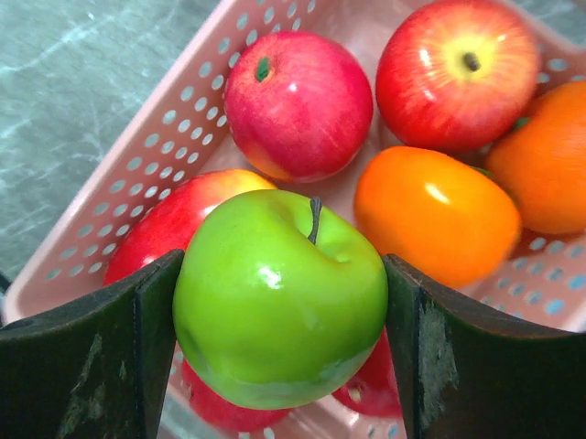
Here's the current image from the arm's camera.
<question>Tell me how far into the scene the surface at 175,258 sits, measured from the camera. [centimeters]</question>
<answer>13</answer>
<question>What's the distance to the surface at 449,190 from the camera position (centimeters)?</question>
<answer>16</answer>
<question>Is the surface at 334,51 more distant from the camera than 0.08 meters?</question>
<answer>yes</answer>
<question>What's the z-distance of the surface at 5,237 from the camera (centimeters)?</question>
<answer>27</answer>
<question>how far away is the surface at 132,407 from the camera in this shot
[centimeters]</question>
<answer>9</answer>
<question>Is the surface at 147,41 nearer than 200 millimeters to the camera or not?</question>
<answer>no</answer>
